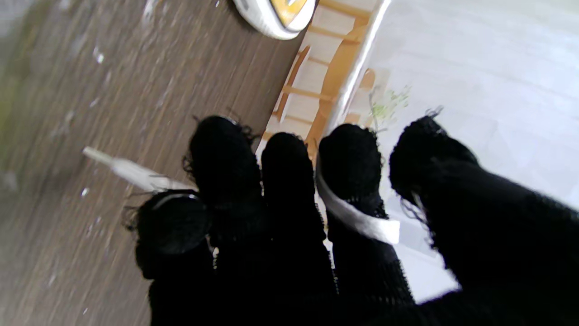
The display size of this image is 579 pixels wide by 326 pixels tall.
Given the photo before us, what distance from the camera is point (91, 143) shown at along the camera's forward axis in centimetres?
13.5

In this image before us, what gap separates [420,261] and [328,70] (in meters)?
0.342

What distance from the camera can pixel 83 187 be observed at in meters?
0.141

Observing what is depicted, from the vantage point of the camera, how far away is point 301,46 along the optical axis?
1.402ft

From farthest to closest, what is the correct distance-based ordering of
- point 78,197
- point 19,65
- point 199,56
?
1. point 199,56
2. point 78,197
3. point 19,65

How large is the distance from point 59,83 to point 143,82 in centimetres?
5.2

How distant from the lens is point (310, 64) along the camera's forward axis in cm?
42.4

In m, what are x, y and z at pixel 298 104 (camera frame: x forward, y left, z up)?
(0.424, -0.019, 0.107)

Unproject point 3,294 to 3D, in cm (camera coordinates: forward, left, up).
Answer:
(11.7, 13.9, -6.2)

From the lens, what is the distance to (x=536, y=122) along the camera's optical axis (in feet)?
1.317

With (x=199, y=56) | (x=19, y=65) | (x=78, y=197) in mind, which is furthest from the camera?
(x=199, y=56)

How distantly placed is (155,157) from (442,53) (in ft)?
1.512

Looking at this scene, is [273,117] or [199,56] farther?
[273,117]

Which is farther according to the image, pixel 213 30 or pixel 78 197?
pixel 213 30

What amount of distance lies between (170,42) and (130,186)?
106 mm

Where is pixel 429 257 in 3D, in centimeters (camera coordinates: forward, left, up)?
(38.6, -22.4, -14.2)

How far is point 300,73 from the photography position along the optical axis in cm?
42.5

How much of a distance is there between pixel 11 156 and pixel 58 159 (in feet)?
0.067

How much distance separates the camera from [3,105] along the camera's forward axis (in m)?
0.090

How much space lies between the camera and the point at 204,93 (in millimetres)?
234

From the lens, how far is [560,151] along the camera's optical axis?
1.300ft

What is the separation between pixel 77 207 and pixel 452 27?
21.63 inches
